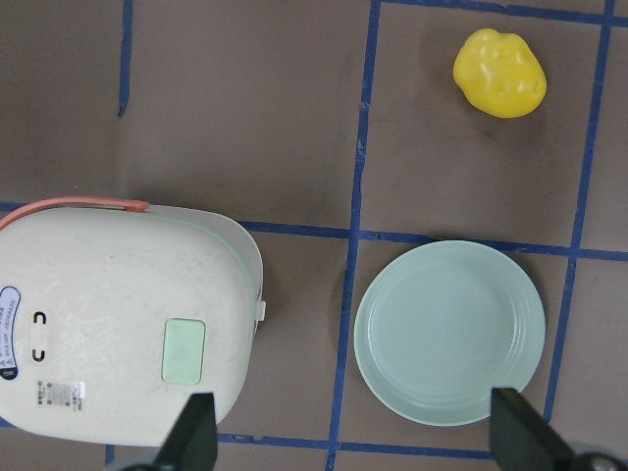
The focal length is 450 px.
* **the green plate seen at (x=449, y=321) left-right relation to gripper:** right
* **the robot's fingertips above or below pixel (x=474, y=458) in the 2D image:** above
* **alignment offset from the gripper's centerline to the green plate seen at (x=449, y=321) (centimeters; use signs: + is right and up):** (13.1, -6.5)
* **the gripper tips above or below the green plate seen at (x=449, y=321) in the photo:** below
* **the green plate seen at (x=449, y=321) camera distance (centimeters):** 48.9
